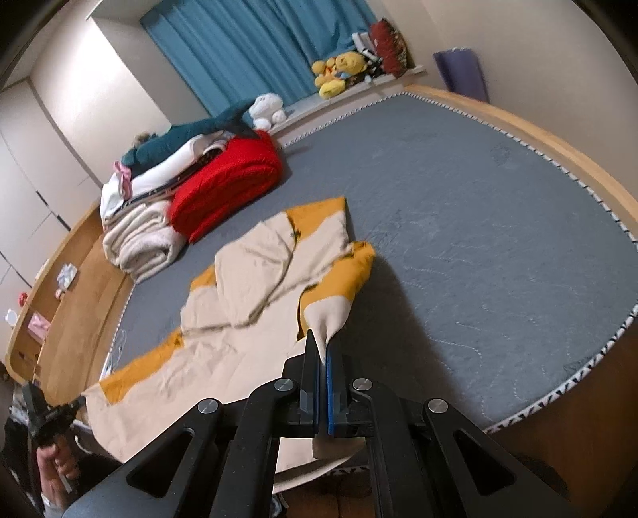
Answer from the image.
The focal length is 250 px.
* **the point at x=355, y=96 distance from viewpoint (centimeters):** 113.4
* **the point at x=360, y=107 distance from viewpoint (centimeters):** 118.5
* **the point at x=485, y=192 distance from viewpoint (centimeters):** 45.7
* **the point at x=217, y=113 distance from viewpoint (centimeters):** 161.4
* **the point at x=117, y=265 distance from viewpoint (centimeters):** 115.9
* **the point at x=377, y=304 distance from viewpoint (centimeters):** 44.3
